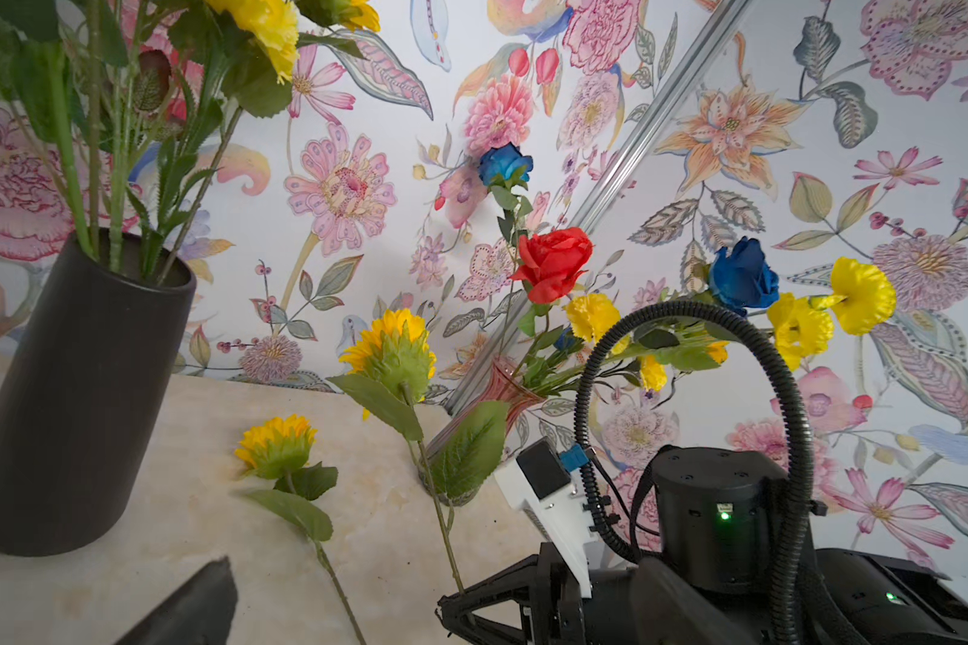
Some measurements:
the black vase vs the yellow pompom flower seen at (272, 450) nearer - the black vase
longest extent of the black vase - 21 centimeters
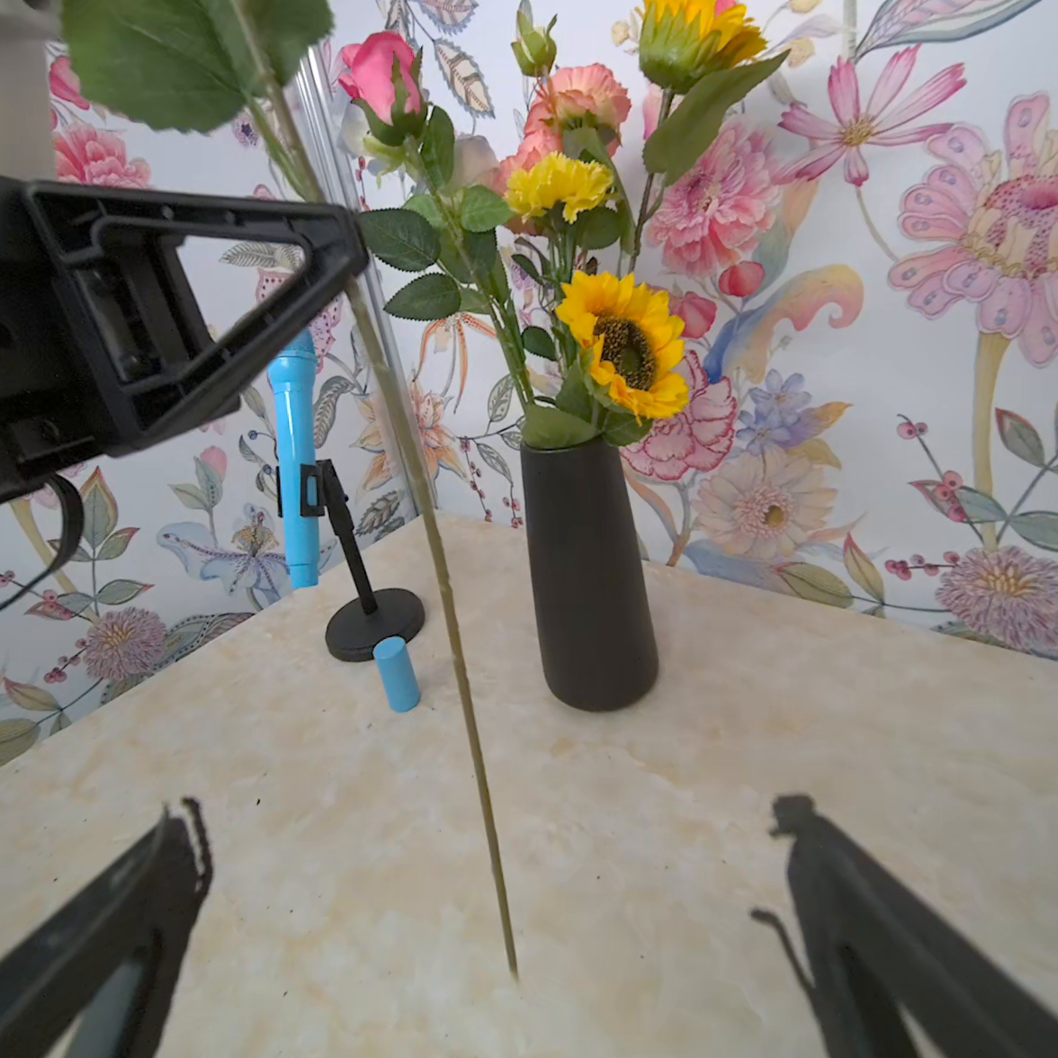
the black vase vs the small blue cylinder seen at (393, 650) nearer - the black vase
